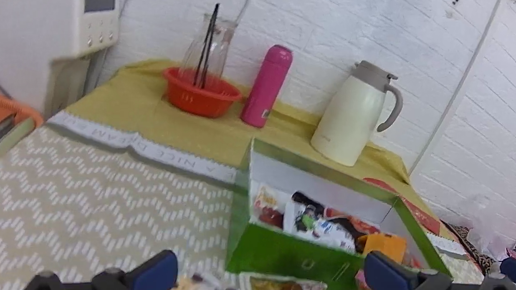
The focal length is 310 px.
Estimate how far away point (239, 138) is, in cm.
62.4
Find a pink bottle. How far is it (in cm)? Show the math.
Location: (277, 61)
Edges: (250, 124), (283, 46)
Apparent span = √((283 − 250)² + (124 − 46)²) = 85 px
Physical span ≈ 19.9 cm
Depth = focal length × physical span / apparent span = 310 × 19.9 / 85 = 72.6 cm
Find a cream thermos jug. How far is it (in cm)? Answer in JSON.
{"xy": [351, 116], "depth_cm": 72.4}
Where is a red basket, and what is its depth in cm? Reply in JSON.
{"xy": [207, 103], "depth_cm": 60.9}
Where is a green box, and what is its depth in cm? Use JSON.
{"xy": [258, 246], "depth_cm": 28.6}
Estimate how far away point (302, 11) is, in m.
0.693
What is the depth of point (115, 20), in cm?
60.1
